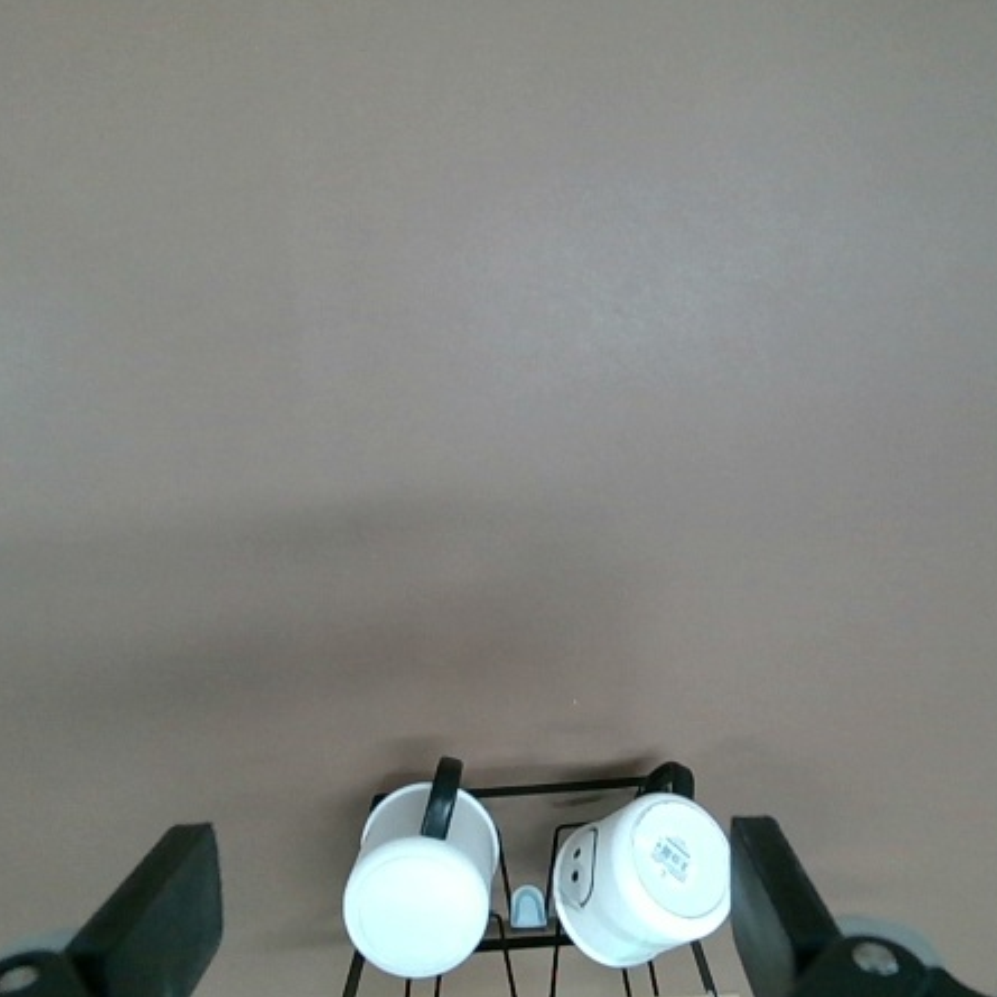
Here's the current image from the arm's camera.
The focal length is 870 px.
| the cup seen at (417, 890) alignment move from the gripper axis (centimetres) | left 5.6, then down 20.4 |
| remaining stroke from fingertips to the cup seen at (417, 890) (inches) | 13.2 |
